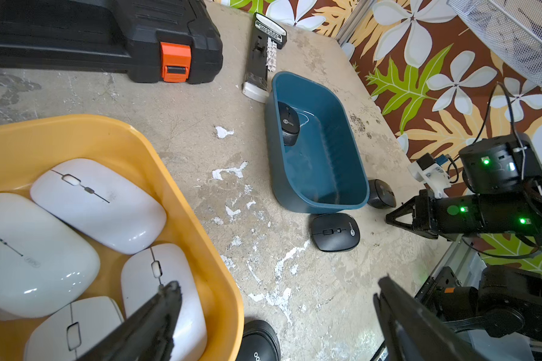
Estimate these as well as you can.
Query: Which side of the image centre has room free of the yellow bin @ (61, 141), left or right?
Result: right
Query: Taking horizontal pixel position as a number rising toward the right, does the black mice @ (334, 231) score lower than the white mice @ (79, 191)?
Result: no
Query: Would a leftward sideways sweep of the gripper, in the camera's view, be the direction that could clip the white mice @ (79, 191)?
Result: yes
